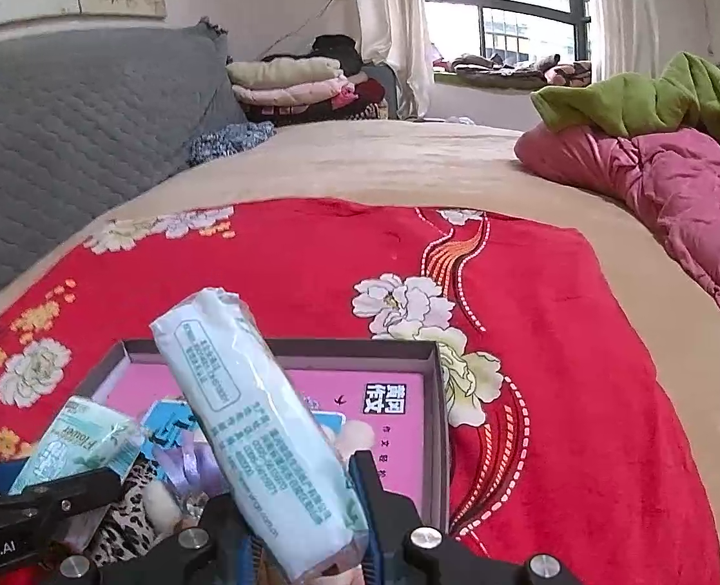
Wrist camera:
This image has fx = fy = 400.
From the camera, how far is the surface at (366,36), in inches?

85.5 inches.

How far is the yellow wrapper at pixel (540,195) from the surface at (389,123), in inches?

This photo doesn't show any yellow wrapper.

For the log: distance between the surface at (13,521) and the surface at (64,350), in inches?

14.1 inches.

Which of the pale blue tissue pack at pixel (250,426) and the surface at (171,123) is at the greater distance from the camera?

The surface at (171,123).

